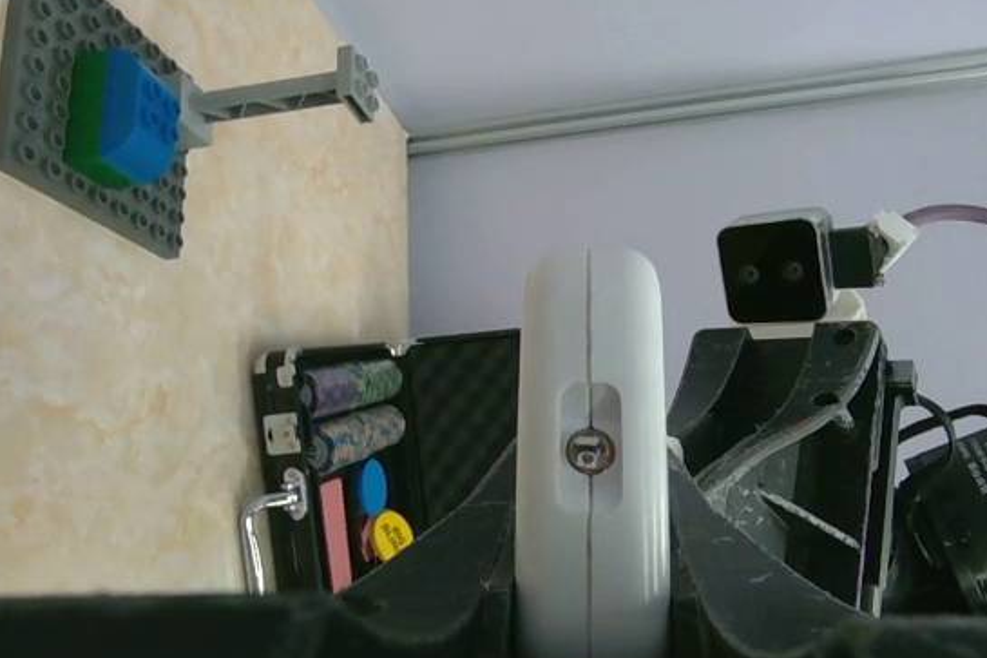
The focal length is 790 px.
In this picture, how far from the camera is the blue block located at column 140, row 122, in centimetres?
40.1 cm.

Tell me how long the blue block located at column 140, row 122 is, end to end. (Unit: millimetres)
Roughly 60 mm.

